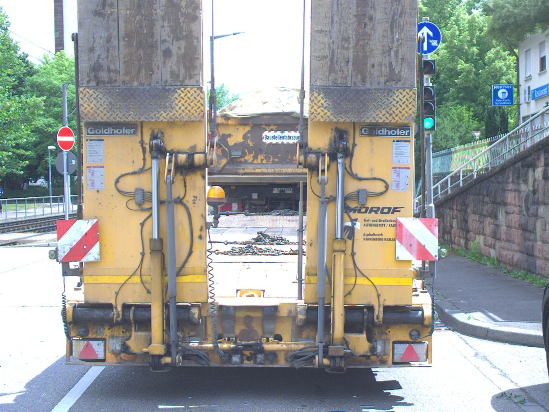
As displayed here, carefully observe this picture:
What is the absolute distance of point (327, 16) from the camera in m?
7.59

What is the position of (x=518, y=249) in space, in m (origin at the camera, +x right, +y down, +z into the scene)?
(3.48, 0.62, 16.73)

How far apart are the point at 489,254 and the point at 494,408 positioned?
1121 cm

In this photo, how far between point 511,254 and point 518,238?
73cm

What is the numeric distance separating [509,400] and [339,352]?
54.3 inches

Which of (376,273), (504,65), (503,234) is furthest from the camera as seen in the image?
(504,65)

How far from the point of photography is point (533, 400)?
824 cm

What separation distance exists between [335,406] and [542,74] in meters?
47.0

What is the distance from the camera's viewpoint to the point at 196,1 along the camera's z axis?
7.49 metres

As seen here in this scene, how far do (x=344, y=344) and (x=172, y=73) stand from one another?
206 centimetres

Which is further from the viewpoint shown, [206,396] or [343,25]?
[206,396]

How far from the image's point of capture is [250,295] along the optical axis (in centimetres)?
826

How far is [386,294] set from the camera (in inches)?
302

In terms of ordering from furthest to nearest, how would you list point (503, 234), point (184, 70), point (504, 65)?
point (504, 65) > point (503, 234) > point (184, 70)

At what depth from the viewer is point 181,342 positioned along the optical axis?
7.74 metres

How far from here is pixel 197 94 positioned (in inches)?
297

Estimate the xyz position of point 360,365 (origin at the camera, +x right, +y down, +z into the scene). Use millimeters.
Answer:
(579, 1065, 7917)

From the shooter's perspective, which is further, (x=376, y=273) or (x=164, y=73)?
(x=376, y=273)

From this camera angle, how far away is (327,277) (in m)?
7.63

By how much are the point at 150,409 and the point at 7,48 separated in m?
51.8

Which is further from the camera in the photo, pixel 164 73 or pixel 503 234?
pixel 503 234

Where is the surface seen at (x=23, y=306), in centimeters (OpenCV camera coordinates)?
(-311, 124, 1458)

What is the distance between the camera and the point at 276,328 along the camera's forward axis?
26.1ft
